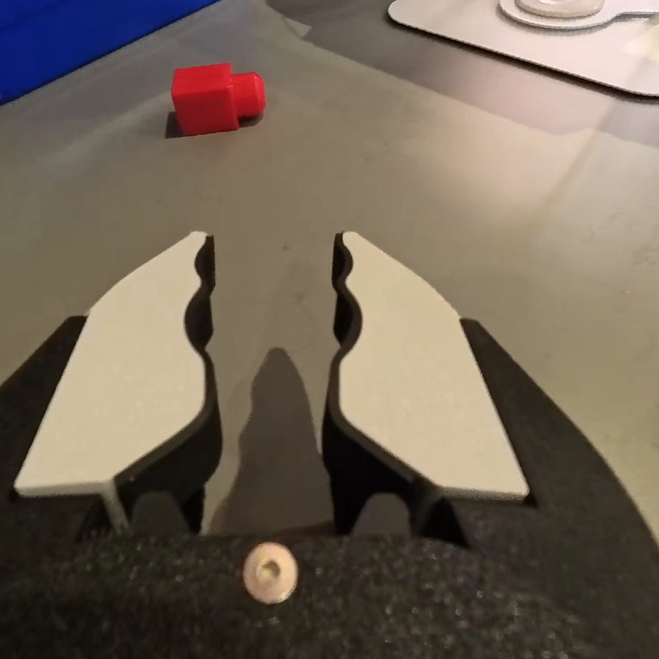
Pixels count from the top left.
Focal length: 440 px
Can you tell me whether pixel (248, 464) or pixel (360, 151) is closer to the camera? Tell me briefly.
Going with pixel (248, 464).

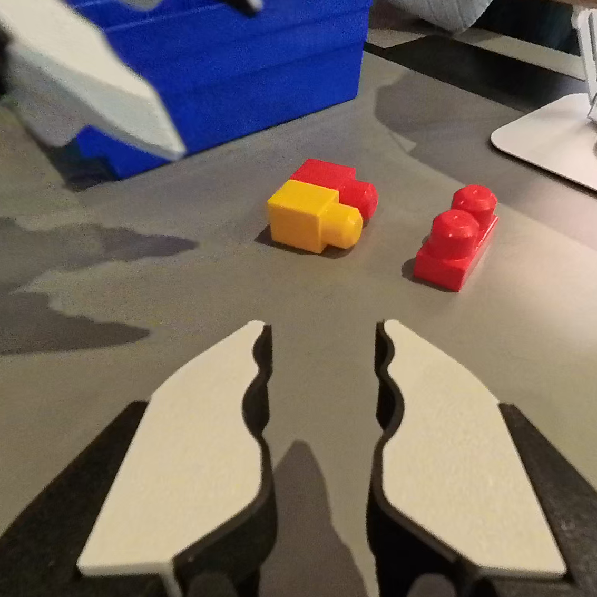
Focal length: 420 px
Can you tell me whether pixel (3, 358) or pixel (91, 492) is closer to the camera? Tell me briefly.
Going with pixel (91, 492).

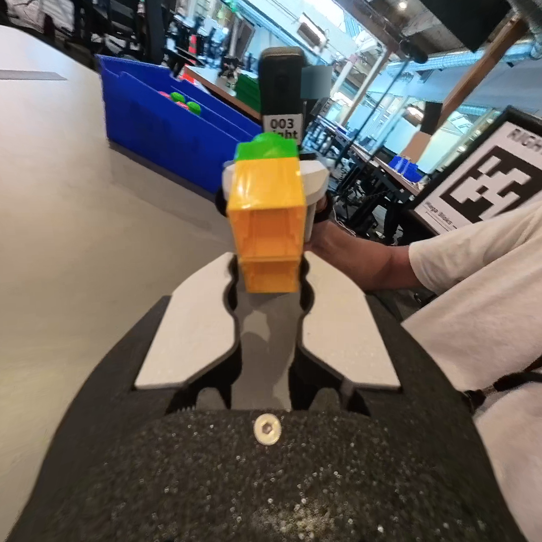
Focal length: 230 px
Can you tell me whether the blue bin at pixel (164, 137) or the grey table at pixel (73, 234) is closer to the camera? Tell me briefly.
Going with the grey table.

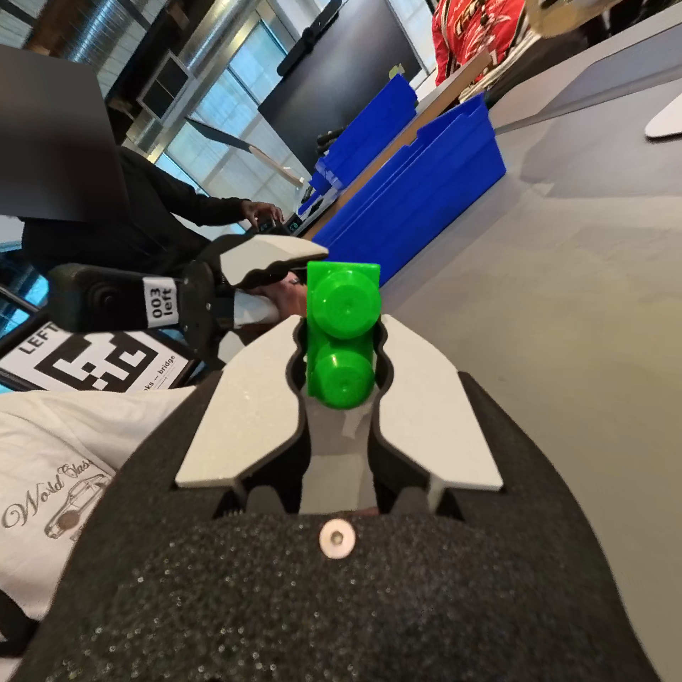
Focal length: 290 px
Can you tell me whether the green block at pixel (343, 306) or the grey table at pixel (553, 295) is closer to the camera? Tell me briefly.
Going with the green block.

